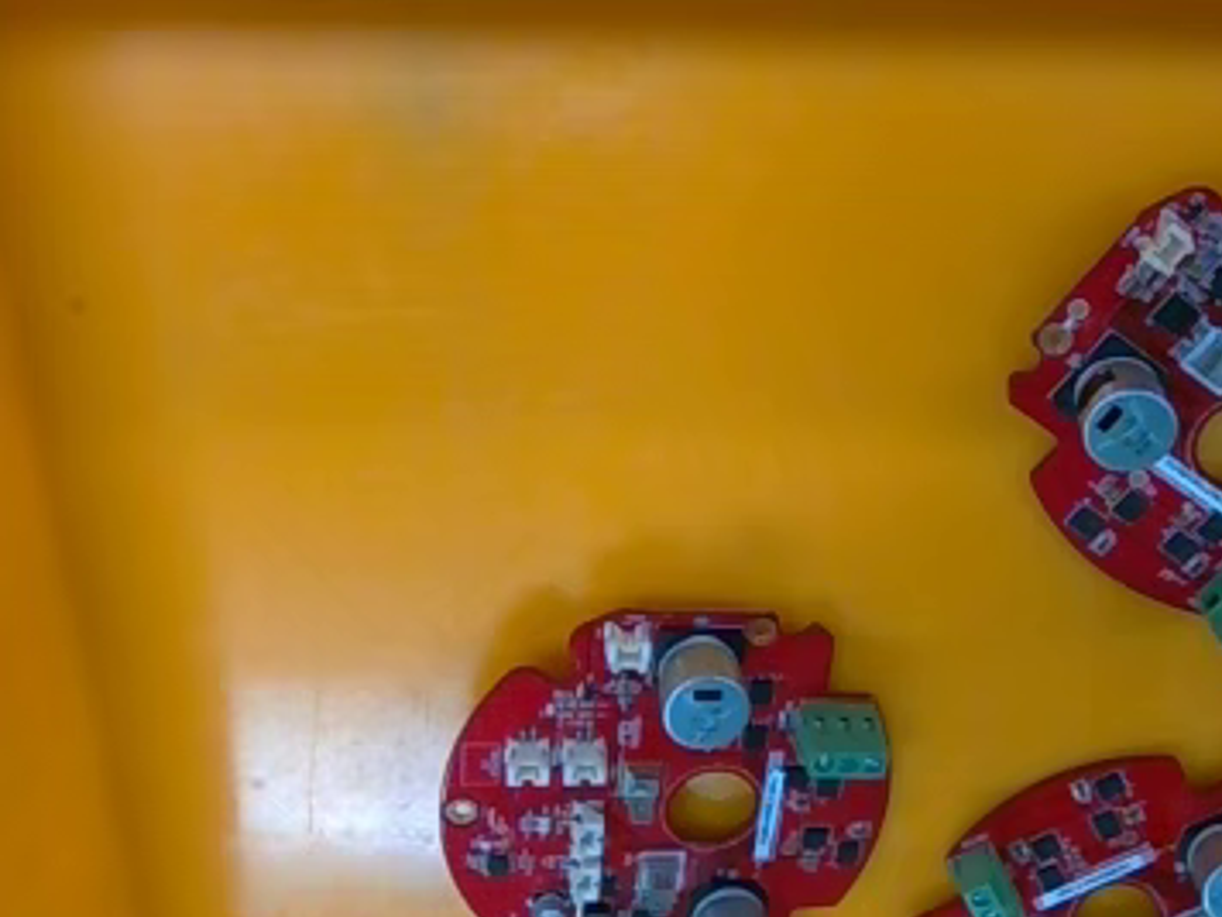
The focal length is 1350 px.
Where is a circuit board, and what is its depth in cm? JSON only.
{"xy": [592, 808], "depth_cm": 26.9}
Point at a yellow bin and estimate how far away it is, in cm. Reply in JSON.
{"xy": [499, 15], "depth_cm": 22.4}
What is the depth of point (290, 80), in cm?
22.7
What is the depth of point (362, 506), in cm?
25.7
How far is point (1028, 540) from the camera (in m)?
0.263
